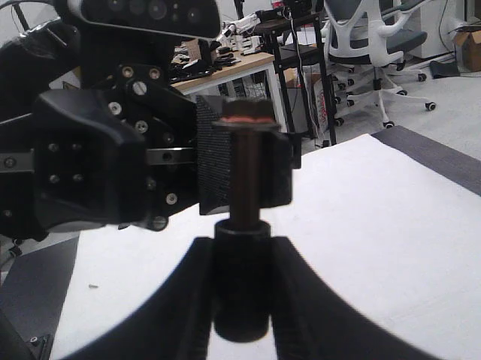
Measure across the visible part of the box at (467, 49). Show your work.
True size ≈ 28.4 cm
Edges: (467, 32), (467, 68)
Size in pixels = 68 − 32 = 36 px
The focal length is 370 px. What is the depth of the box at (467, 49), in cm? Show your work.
Distance = focal length × true size / size in pixels = 370 × 28.4 / 36 = 291.9 cm
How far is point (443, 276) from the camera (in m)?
0.409
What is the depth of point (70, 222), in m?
0.125
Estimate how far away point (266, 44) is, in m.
1.933
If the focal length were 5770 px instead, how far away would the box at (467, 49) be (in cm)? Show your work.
Distance = focal length × true size / size in pixels = 5770 × 28.4 / 36 = 4551.9 cm
